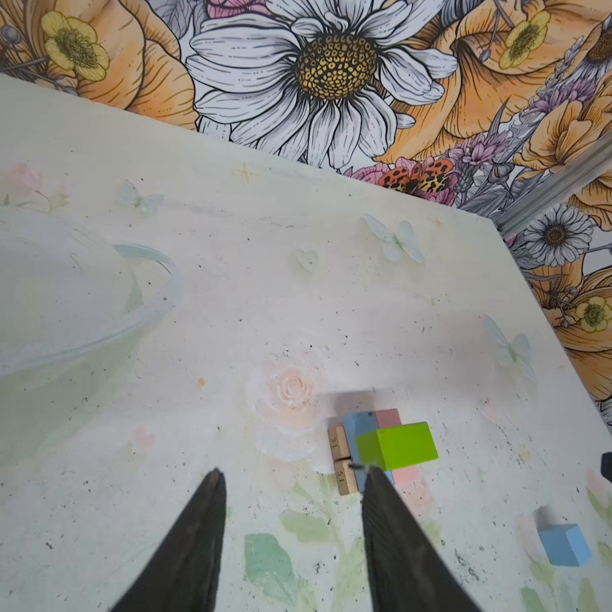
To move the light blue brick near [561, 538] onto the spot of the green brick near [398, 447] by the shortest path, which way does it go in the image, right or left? left
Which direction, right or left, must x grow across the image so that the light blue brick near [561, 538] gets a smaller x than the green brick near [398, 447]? left
